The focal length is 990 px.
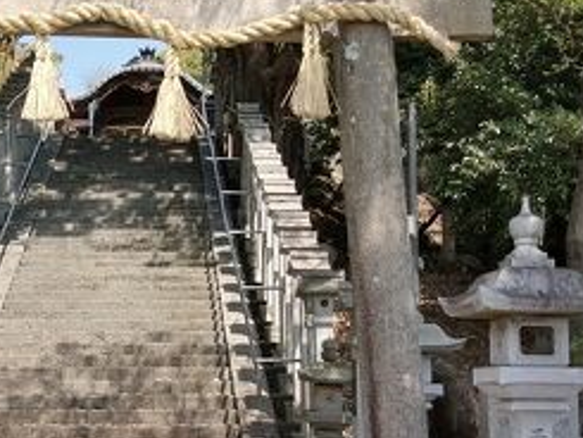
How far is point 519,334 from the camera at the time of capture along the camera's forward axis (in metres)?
4.35

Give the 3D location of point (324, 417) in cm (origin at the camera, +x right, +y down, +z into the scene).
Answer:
(25, 155, 772)

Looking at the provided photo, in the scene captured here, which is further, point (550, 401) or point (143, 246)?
point (143, 246)

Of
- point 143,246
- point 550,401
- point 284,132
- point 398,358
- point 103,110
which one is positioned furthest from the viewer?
point 103,110

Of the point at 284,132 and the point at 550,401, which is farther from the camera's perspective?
the point at 284,132

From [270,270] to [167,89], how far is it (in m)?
5.95

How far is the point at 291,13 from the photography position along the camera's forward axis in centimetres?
524

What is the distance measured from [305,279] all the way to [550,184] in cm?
453

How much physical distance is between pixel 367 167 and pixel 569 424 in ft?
5.43

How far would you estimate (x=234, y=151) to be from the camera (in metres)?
17.4

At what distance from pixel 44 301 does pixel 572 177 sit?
6.37 metres

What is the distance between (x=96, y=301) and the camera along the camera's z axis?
11704 millimetres

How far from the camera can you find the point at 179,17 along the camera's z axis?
529 cm

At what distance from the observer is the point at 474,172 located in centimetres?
1203

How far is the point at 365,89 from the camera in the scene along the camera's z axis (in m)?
5.26

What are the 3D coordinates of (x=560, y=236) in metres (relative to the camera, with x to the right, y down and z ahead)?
(3.85, 0.28, 15.00)

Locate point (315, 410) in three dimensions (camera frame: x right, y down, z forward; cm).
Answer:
(18, 151, 781)

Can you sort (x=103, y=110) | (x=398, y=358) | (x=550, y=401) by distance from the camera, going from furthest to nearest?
1. (x=103, y=110)
2. (x=398, y=358)
3. (x=550, y=401)

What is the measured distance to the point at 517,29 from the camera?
1203 cm

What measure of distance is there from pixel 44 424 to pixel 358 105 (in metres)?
5.30

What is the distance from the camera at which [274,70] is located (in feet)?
55.1

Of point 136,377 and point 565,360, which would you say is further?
point 136,377

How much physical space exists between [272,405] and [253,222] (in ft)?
12.4
